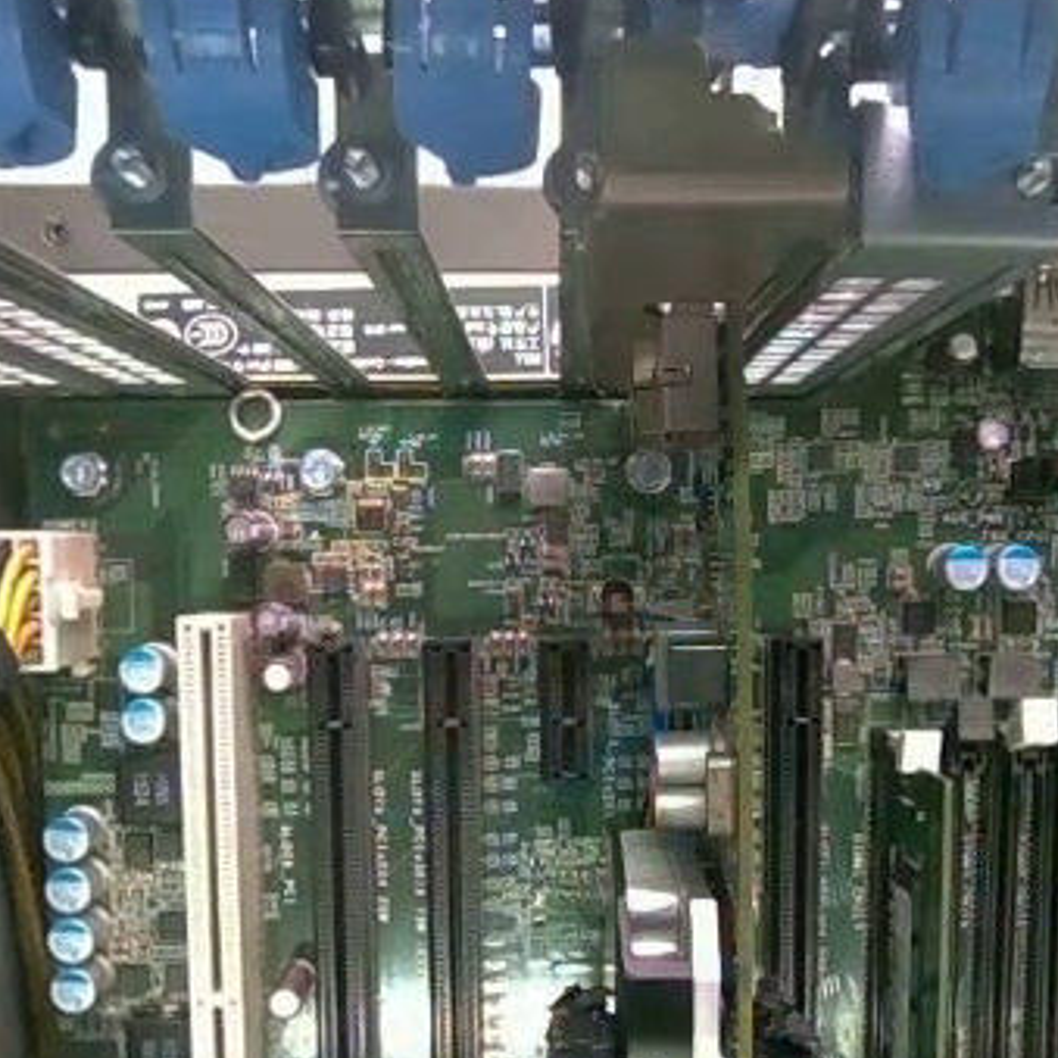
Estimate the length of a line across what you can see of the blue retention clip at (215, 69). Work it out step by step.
Physical span ≈ 1.2 cm
Edge pixels: (155, 82), (305, 52)
Span in pixels = sqrt((305 - 155)^2 + (82 - 52)^2) = 153 px
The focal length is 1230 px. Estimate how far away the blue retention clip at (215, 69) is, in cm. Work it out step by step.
Depth = focal length * physical span / span in pixels = 1230 * 1.2 / 153 = 9.6 cm
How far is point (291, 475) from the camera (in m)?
0.219
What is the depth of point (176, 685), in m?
0.218
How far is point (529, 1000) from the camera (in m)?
0.228
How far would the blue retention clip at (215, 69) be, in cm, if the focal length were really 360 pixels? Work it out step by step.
Depth = focal length * physical span / span in pixels = 360 * 1.2 / 153 = 2.8 cm
